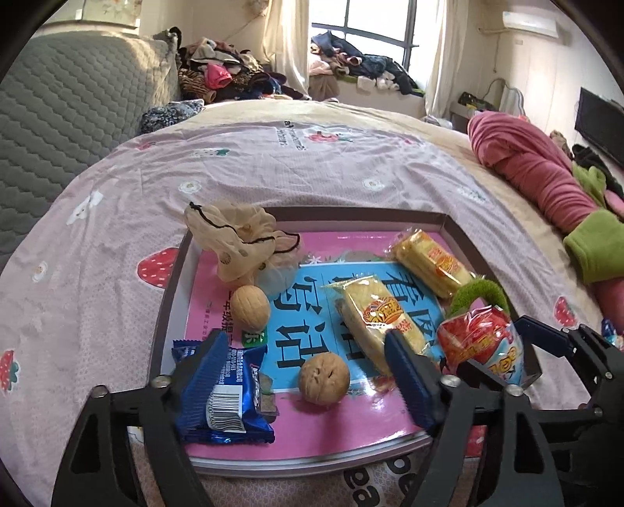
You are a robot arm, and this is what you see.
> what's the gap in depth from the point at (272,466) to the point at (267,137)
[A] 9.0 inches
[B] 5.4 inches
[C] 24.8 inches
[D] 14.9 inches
[D] 14.9 inches
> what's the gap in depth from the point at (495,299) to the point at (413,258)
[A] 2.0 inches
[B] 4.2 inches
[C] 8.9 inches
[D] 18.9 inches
[A] 2.0 inches
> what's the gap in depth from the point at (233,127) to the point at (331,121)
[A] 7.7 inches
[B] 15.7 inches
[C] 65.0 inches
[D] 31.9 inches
[A] 7.7 inches
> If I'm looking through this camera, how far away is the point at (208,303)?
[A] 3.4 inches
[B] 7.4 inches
[B] 7.4 inches
